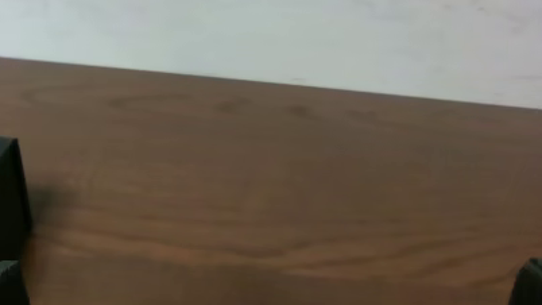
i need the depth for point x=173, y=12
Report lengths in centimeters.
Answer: It's roughly 56.4 centimeters from the lens.
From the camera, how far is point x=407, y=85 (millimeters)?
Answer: Roughly 646 millimeters.
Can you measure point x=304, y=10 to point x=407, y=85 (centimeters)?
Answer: It comes to 19.1 centimeters.
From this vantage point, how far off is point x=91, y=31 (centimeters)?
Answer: It's 56.8 centimeters away.
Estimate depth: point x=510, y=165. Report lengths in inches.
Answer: Roughly 20.5 inches from the viewpoint.
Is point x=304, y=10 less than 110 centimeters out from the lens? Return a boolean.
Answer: true
